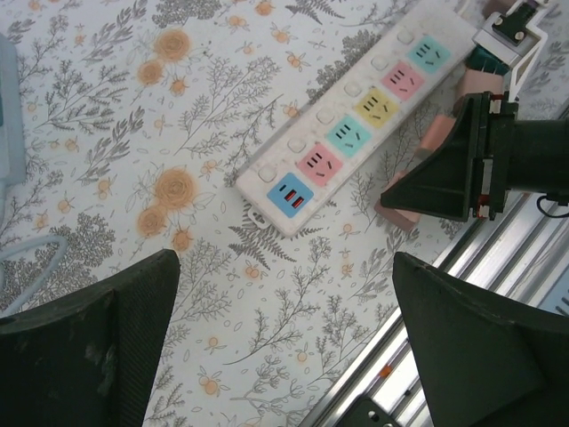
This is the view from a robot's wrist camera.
**Report the distance the grey-blue socket block located at (12,151) lies ahead of the fingertips along the gripper's heading. [centimetres] No need to be exact. Use a full sentence.**
In the pointing direction, the distance still to close between the jaws and the grey-blue socket block located at (12,151) is 20cm.

**How much do the fingers need to go left or right to get in line with the grey-blue socket block located at (12,151)? [centimetres] No need to be exact. Use a full sentence.**
The lateral offset of the grey-blue socket block located at (12,151) from the gripper fingertips is 29cm to the left.

